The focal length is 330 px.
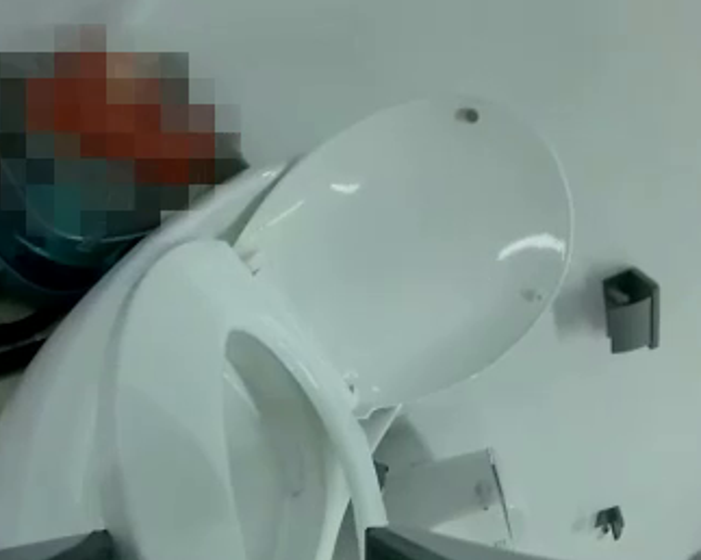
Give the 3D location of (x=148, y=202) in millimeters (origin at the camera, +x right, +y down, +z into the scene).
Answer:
(-279, -127, 425)

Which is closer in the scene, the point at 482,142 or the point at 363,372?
the point at 482,142

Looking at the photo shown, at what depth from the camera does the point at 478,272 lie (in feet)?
1.52

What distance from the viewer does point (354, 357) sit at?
464 millimetres

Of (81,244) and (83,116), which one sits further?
(81,244)

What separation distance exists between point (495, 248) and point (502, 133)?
14.2cm

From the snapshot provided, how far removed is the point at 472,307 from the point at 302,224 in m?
0.26

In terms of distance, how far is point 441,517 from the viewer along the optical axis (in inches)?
26.62

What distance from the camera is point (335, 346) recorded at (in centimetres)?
45.2

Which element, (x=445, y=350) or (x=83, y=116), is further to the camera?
(x=445, y=350)

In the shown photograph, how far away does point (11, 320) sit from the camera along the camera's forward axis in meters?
0.39

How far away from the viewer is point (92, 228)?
1.262 feet

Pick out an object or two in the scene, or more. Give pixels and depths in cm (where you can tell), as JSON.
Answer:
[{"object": "lid", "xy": [441, 250], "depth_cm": 44.7}, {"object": "seat", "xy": [170, 480]}]

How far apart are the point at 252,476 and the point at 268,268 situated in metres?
0.27

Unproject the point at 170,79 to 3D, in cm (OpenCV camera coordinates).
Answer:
(-23.3, -30.8, 41.9)

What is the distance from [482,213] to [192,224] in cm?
34.8

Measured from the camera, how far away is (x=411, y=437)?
1030 millimetres

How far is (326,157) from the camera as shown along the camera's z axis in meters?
0.38
